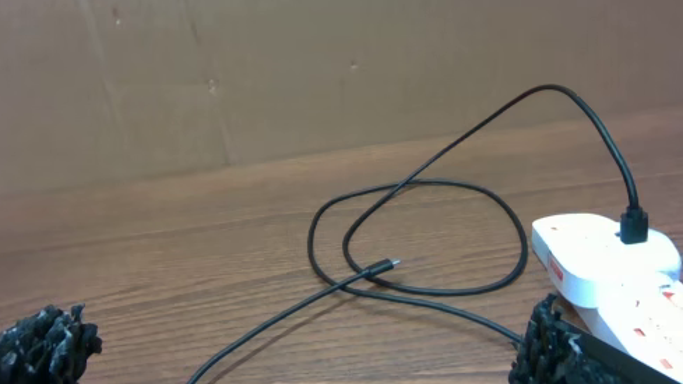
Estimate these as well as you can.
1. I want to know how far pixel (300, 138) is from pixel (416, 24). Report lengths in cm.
21 centimeters
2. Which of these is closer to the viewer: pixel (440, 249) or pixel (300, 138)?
Pixel (440, 249)
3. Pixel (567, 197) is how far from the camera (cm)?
45 centimeters
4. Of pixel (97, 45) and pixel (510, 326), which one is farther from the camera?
Pixel (97, 45)
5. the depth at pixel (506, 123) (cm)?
61 centimeters
